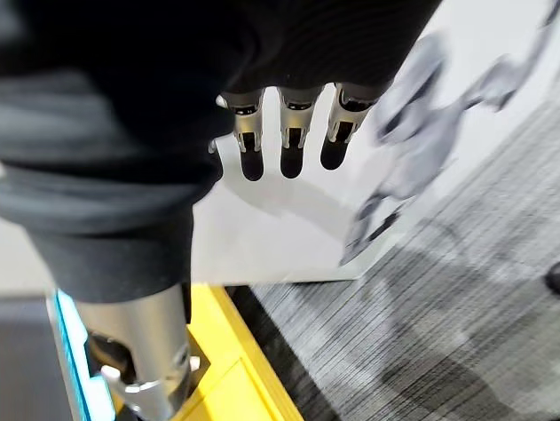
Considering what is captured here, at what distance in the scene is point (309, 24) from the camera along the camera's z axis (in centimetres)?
5.3

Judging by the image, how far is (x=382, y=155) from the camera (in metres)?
0.248

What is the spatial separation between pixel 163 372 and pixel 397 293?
54.1 cm

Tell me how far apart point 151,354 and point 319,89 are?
0.330 ft

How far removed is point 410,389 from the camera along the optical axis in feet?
1.606

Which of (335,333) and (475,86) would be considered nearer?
(475,86)

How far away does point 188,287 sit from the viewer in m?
0.066

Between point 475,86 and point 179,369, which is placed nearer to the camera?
point 179,369

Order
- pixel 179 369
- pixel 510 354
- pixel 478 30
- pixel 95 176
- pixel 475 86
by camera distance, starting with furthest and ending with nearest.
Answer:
1. pixel 510 354
2. pixel 475 86
3. pixel 478 30
4. pixel 179 369
5. pixel 95 176

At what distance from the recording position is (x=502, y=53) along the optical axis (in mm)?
248

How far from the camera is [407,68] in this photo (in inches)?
7.33

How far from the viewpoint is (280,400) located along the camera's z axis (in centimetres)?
43.9

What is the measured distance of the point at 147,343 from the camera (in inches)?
2.42

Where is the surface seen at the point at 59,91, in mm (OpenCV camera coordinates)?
(-31, -17, 38)

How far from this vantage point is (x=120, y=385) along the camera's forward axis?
66mm

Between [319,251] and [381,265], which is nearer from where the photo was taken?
[319,251]

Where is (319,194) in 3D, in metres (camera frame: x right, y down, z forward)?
(0.033, -0.014, 0.231)

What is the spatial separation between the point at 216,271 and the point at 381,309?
0.430 meters

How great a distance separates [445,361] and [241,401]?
0.362 meters

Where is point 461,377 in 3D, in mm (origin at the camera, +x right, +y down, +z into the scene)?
(310, 286, 449)

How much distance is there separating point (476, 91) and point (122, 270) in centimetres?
33.5

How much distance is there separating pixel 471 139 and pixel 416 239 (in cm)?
21.8

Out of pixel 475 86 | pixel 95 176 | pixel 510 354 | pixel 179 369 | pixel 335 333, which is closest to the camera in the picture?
pixel 95 176
